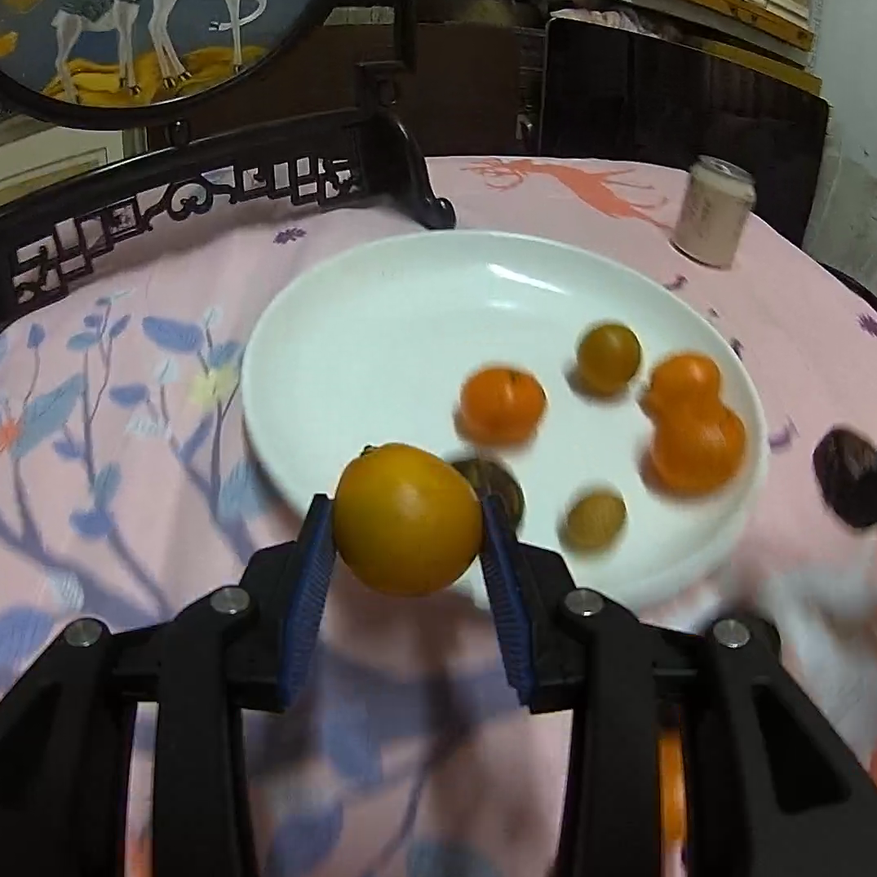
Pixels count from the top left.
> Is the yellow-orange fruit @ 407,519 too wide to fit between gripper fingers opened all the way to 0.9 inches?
Yes
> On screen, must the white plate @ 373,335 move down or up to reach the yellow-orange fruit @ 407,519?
Down
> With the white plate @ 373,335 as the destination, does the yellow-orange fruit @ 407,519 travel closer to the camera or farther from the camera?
Farther
